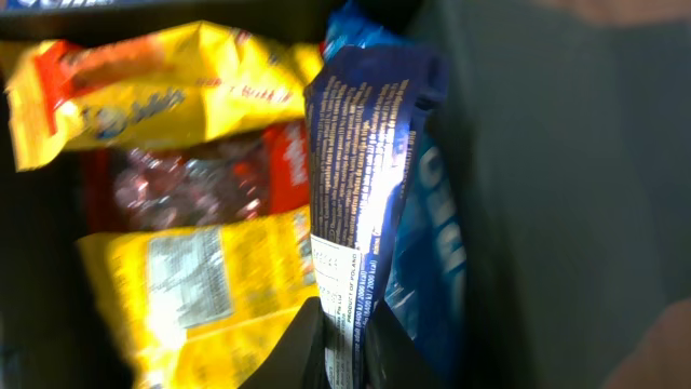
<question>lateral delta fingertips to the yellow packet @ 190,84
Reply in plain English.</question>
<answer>Seen from the wrist camera, the yellow packet @ 190,84 is offset from the fingertips by 61 millimetres left.</answer>
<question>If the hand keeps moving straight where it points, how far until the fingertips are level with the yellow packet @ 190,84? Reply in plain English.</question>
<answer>Along the tool axis, the yellow packet @ 190,84 sits beyond the tool tip by 72 millimetres.</answer>
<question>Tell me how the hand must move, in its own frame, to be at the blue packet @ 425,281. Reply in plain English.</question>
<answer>In the gripper's frame, the offset from the fingertips to the blue packet @ 425,281 is 37 millimetres right, 29 millimetres down and 53 millimetres forward.</answer>
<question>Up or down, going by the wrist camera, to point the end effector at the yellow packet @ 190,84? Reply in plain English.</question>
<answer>To aim directly at the yellow packet @ 190,84, the end effector must shift, in its own camera frame, up.</answer>
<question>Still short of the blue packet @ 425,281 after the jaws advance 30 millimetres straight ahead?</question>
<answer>yes</answer>
